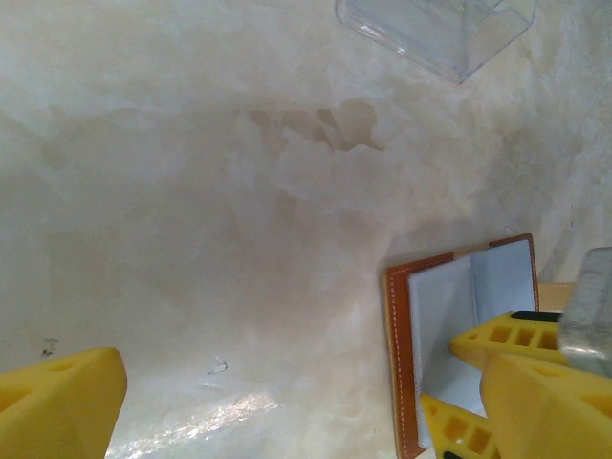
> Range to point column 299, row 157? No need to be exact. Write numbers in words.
Seven inches.
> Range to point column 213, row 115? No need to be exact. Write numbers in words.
Six inches.
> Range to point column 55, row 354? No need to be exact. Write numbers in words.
Four inches.
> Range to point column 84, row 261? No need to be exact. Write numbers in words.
Five inches.
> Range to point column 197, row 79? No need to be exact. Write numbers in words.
Six inches.
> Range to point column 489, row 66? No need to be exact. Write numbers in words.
Eleven inches.
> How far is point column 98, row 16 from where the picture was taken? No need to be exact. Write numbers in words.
Five inches.
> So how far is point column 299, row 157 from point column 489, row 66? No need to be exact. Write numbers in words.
Seven inches.
